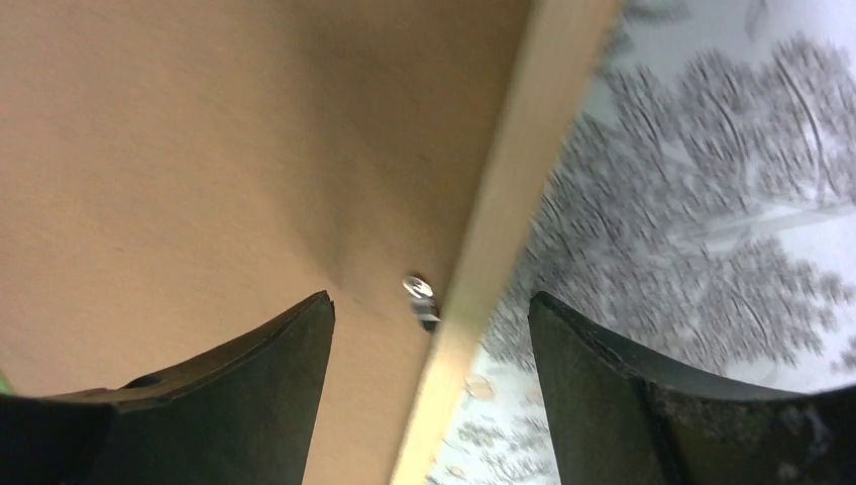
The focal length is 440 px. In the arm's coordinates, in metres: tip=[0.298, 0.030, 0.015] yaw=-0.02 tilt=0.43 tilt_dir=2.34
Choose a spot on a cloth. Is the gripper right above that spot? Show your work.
Cloth: at (707, 182)
Spot straight below the gripper: (435, 290)
Gap right in the image: about 0.073 m
Gap up in the image: about 0.048 m
Image right, in the arm's axes = (cos(yaw), sin(yaw)) = (cos(-0.02), sin(-0.02)) = (1.000, -0.020)
Image up, in the arm's axes = (-sin(yaw), cos(yaw)) = (0.020, 1.000)
Move = gap right * image right + gap up * image up = 0.073 * (1.000, -0.020) + 0.048 * (0.020, 1.000) = (0.074, 0.047) m
New position = tip + move = (0.298, 0.030) + (0.074, 0.047) = (0.372, 0.077) m
Length of the move = sqrt(0.074^2 + 0.047^2) = 0.088 m
Lined up (within 0.02 m)? 0.088 >= 0.02, so no
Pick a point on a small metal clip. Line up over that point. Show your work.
Small metal clip: at (417, 288)
Spot straight below the gripper: (435, 290)
Gap right in the image: about -0.007 m
Gap up in the image: about 0.000 m
Image right, in the arm's axes = (cos(yaw), sin(yaw)) = (cos(-0.02), sin(-0.02)) = (1.000, -0.020)
Image up, in the arm's axes = (-sin(yaw), cos(yaw)) = (0.020, 1.000)
Move = gap right * image right + gap up * image up = -0.007 * (1.000, -0.020) + 0.000 * (0.020, 1.000) = (-0.007, 0.000) m
New position = tip + move = (0.298, 0.030) + (-0.007, 0.000) = (0.291, 0.030) m
Length of the move = sqrt((-0.007)^2 + 0.000^2) = 0.007 m
Already lined up (within 0.02 m)? 0.007 < 0.02, so yes
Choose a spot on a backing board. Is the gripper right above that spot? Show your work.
Backing board: at (182, 152)
Spot straight below the gripper: (435, 290)
Gap right in the image: about -0.093 m
Gap up in the image: about 0.042 m
Image right, in the arm's axes = (cos(yaw), sin(yaw)) = (cos(-0.02), sin(-0.02)) = (1.000, -0.020)
Image up, in the arm's axes = (-sin(yaw), cos(yaw)) = (0.020, 1.000)
Move = gap right * image right + gap up * image up = -0.093 * (1.000, -0.020) + 0.042 * (0.020, 1.000) = (-0.092, 0.044) m
New position = tip + move = (0.298, 0.030) + (-0.092, 0.044) = (0.206, 0.074) m
Length of the move = sqrt((-0.092)^2 + 0.044^2) = 0.102 m
Lined up (within 0.02 m)? 0.102 >= 0.02, so no
